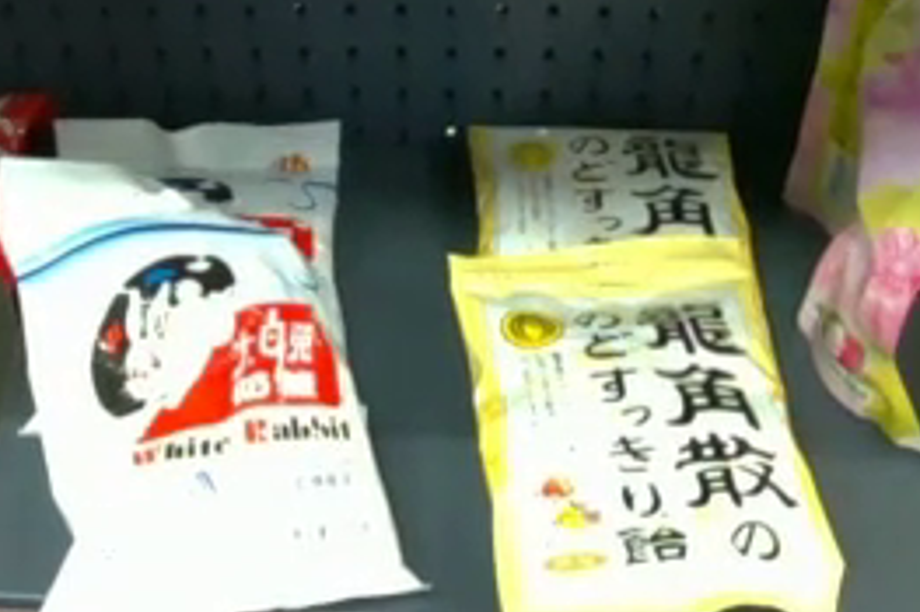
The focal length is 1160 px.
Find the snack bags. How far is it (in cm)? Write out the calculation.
Pixel: (190, 375)
Endpoints: (34, 400), (341, 348)
Apparent span = sqrt((341 - 34)**2 + (400 - 348)**2) = 311 px
Actual span ~ 10.2 cm
Depth = focal length * actual span / apparent span = 1160 * 10.2 / 311 = 38.0 cm
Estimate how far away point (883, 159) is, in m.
0.367
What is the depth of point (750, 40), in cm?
46.2
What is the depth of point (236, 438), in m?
0.353
